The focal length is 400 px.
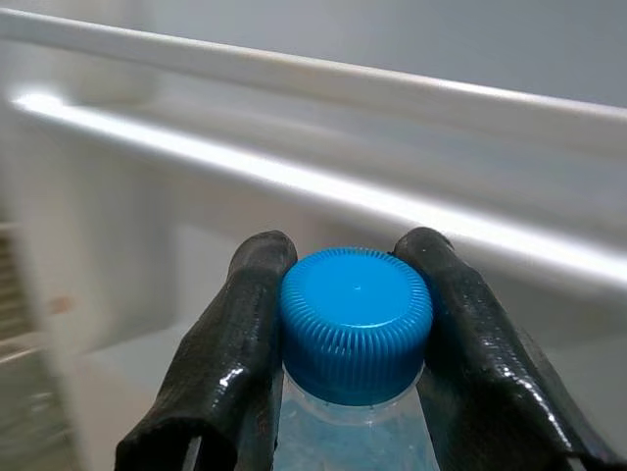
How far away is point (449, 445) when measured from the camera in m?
0.067

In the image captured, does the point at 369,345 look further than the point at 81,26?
No

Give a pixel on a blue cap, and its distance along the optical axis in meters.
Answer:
(355,323), 0.067 meters

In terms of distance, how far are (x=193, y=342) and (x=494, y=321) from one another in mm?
48

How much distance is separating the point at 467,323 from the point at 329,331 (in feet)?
0.073

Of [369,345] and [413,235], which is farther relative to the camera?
[413,235]

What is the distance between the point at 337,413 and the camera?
7.8 cm

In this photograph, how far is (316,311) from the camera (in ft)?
0.228

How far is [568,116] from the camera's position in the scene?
121 millimetres

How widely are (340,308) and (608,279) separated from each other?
0.100 meters

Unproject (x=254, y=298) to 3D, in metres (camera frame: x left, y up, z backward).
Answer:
(0.010, -0.011, -0.068)

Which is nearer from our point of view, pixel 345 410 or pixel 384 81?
pixel 345 410

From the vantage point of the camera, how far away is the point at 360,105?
15.3 centimetres

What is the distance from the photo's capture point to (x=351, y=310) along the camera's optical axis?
0.229 feet

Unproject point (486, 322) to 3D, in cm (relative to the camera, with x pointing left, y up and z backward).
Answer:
(-2.8, -1.4, -6.3)

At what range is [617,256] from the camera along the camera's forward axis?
0.127m

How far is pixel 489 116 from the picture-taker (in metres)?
0.132

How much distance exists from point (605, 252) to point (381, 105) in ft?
0.295
